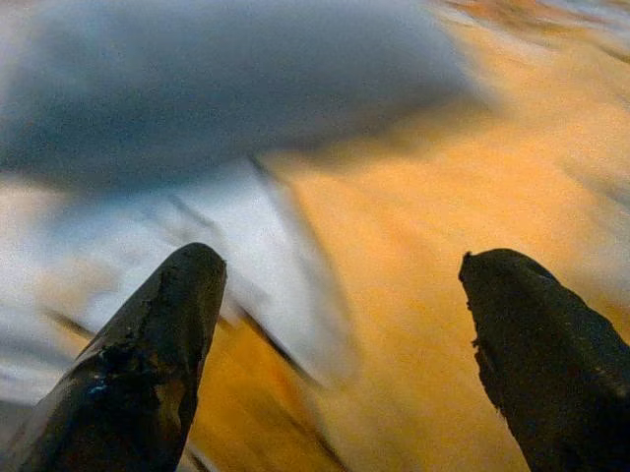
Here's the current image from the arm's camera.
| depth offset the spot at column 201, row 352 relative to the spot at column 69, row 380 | 2.1 centimeters |
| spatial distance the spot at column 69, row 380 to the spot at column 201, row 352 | 2.5 centimeters |
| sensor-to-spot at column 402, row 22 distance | 30.4 centimeters |
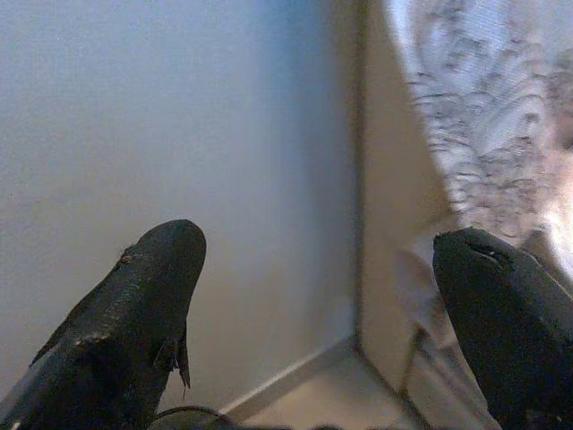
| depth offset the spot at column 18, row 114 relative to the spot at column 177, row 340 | 21.9 centimeters |
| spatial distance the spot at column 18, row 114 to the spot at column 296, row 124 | 26.9 centimeters |
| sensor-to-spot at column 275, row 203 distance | 49.7 centimeters |
